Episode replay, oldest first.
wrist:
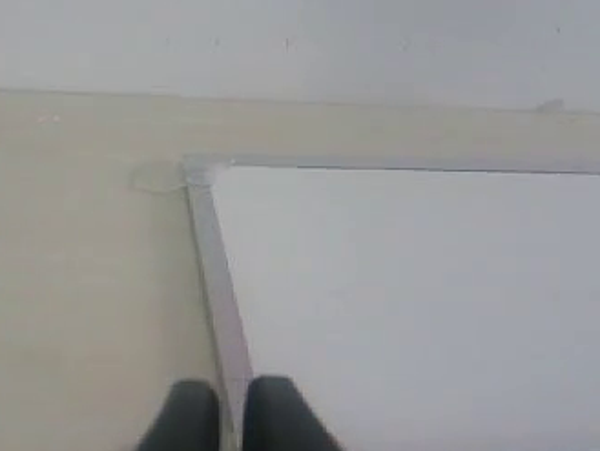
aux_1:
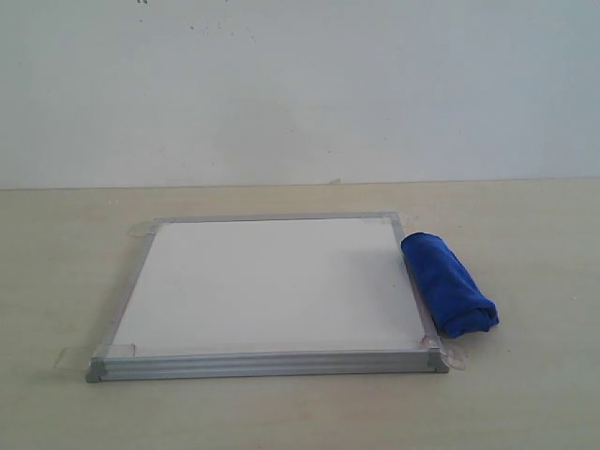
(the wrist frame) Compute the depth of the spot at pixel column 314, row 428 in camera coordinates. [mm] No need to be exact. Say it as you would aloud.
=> Ninety-eight millimetres
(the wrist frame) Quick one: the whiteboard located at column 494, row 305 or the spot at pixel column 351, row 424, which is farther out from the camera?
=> The whiteboard located at column 494, row 305
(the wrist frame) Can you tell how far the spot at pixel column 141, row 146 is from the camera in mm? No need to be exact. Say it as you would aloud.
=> Six hundred two millimetres
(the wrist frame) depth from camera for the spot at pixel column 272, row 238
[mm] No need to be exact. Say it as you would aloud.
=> Five hundred fifteen millimetres
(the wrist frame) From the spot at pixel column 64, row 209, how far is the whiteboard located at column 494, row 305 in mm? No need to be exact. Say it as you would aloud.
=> Two hundred forty-nine millimetres
